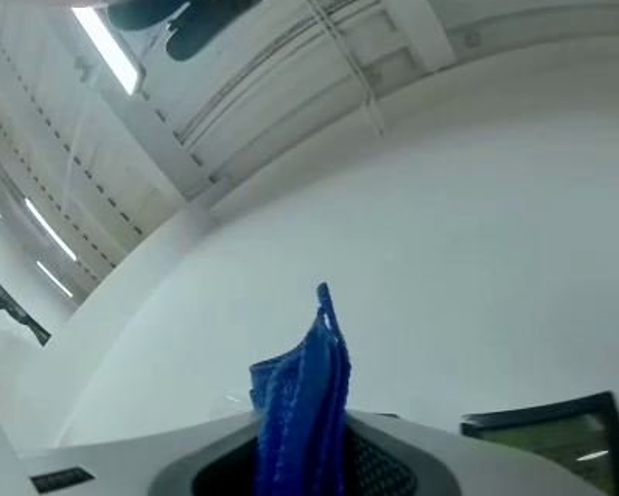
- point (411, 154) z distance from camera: 48.4 cm.
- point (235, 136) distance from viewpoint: 151.6 cm.
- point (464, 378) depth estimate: 10.6 cm.
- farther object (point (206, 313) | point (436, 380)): Point (206, 313).
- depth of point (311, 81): 117.2 cm.
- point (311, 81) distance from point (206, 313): 127.6 cm.
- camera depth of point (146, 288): 112.3 cm.
